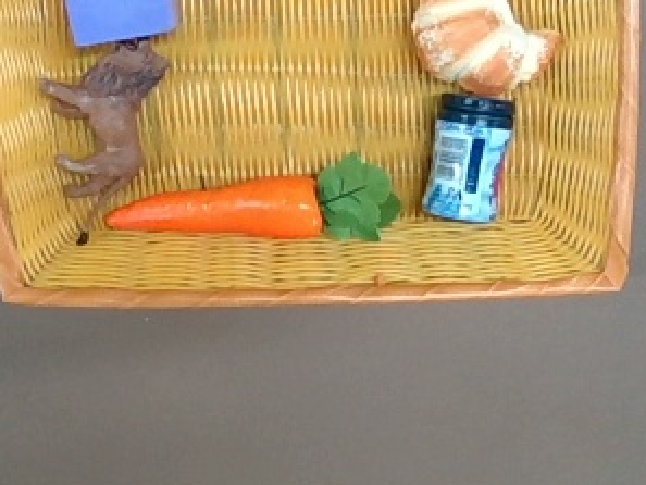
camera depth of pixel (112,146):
53.0 centimetres
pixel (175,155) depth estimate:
55.8 centimetres
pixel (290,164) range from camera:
56.3 centimetres
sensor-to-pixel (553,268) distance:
54.5 centimetres
